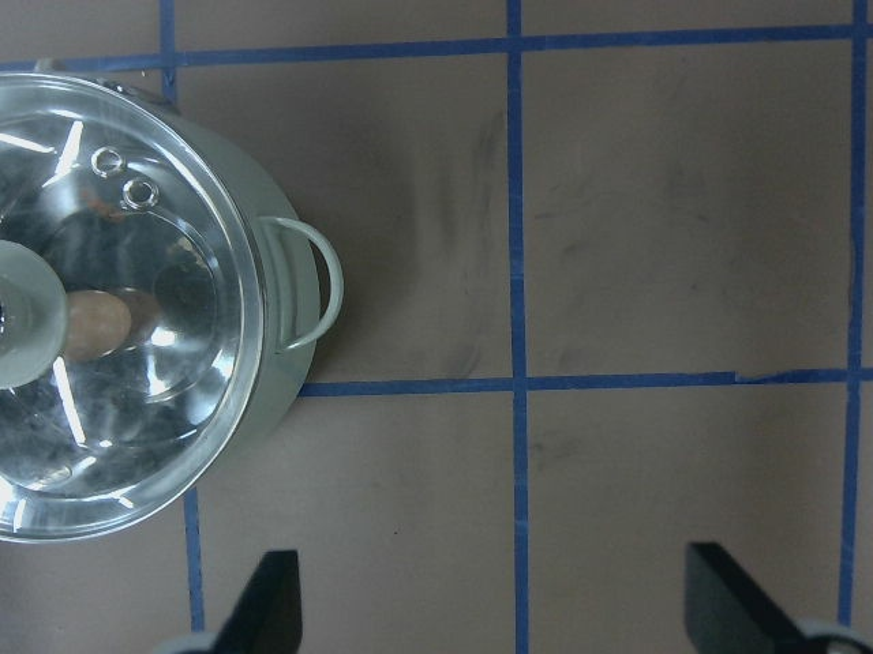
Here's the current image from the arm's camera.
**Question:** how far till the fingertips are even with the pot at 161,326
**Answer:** Roughly 251 millimetres.

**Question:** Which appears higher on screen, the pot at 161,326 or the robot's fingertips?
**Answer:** The pot at 161,326 is higher in the camera image.

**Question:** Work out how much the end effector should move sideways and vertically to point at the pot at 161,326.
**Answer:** 192 millimetres left and 36 millimetres up in the gripper frame.

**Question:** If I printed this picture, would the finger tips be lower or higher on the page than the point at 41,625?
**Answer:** The finger tips are higher in the picture.

